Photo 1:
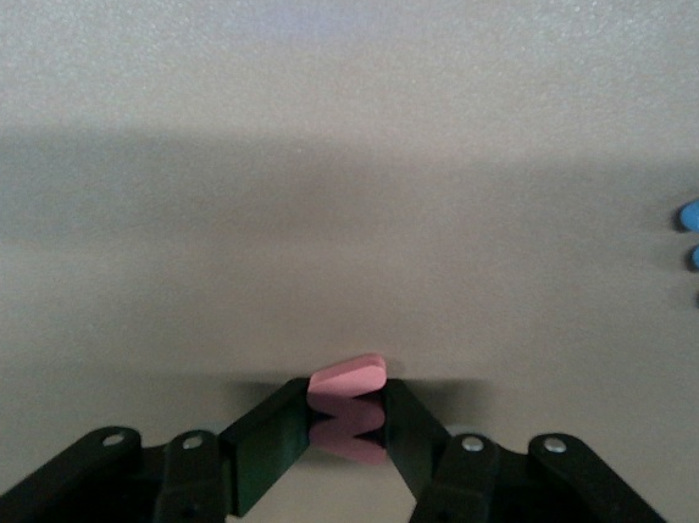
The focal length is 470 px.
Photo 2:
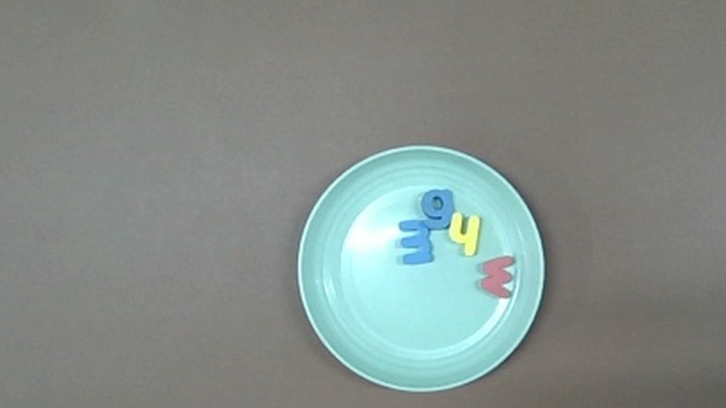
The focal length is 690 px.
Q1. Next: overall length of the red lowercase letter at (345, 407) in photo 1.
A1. I'd guess 31 mm.

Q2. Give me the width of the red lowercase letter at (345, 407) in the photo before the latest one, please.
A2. It's about 22 mm across.

